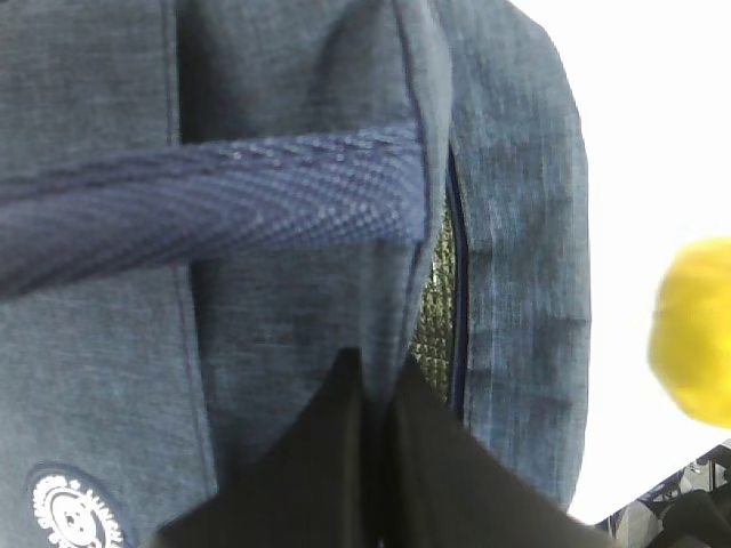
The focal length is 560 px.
The z-distance from the camera to the spot at x=344, y=379 is 10.1 cm.
The photo places the spot at x=304, y=433 at a depth of 8.3 cm.
The spot at x=473, y=460 appears at a camera distance of 7.7 cm.
From the lens, the spot at x=428, y=516 is about 6.2 cm away.
